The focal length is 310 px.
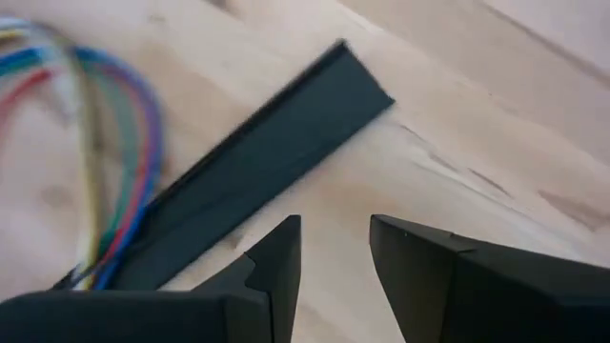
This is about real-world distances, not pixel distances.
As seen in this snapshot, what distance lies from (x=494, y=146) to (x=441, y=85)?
49mm

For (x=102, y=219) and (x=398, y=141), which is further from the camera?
(x=102, y=219)

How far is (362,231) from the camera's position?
0.199 metres

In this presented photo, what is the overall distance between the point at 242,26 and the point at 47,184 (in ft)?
0.630

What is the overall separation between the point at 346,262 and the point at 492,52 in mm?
158

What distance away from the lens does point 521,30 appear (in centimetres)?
18.3

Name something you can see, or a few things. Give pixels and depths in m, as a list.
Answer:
- matt black plastic channel strip (276,151): 0.206 m

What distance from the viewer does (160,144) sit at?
0.220m

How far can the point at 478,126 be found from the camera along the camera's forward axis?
18.7 centimetres

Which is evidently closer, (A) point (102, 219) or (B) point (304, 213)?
(B) point (304, 213)

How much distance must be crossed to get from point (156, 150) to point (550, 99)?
0.840 feet

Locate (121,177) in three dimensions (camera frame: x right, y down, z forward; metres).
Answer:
(-0.136, 0.003, 0.225)

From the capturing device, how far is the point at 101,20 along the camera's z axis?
22.5 cm

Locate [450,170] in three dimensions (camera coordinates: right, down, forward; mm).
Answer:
(89, -2, 190)

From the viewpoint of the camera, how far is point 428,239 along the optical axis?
2.80 inches

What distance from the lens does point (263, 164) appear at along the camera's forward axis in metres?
0.207

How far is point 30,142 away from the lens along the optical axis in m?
0.237
